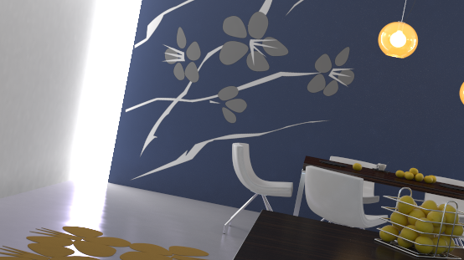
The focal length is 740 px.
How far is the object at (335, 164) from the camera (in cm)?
671.5
